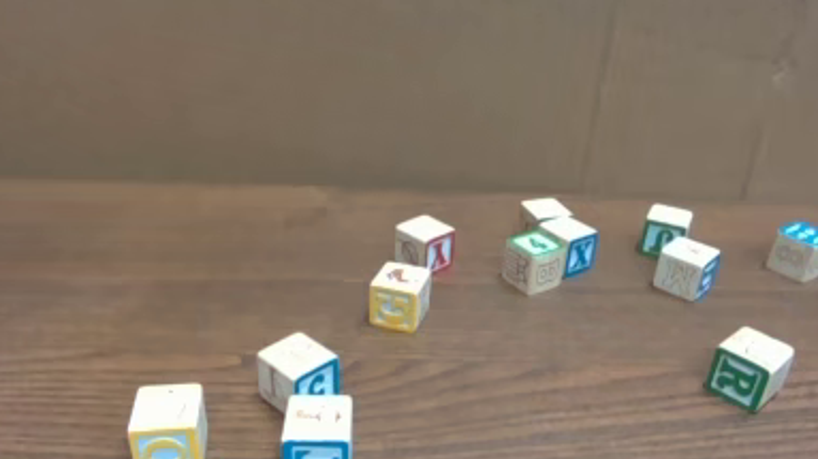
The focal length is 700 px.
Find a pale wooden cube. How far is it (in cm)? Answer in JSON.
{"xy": [297, 363], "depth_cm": 34.6}
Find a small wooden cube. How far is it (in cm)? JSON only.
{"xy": [317, 434], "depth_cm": 30.5}
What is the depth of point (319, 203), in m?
0.587
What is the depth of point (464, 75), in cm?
58.0
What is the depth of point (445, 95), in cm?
59.0
